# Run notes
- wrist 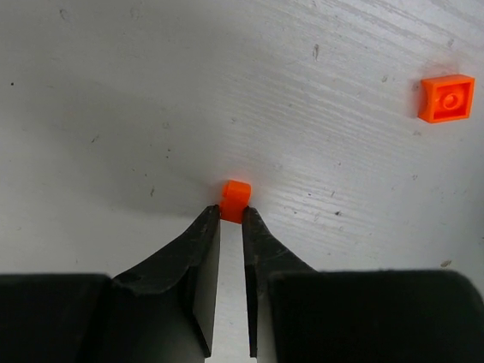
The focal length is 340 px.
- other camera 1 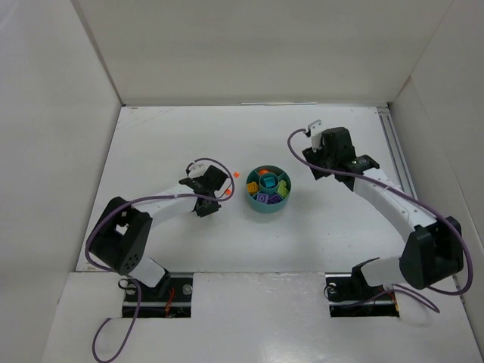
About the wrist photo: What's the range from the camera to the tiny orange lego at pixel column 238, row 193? 145mm
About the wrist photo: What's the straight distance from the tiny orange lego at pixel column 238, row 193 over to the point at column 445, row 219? 103mm
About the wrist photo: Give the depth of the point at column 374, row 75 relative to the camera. 129mm
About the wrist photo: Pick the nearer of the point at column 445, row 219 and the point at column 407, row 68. the point at column 407, row 68
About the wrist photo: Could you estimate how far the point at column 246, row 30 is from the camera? 119mm
